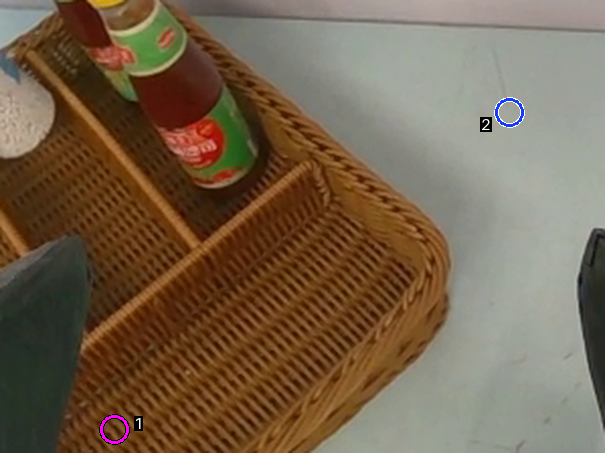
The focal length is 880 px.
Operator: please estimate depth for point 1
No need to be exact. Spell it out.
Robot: fifty-four centimetres
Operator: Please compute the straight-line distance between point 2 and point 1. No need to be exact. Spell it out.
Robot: thirty-three centimetres
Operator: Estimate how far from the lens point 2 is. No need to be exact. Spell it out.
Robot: sixty centimetres
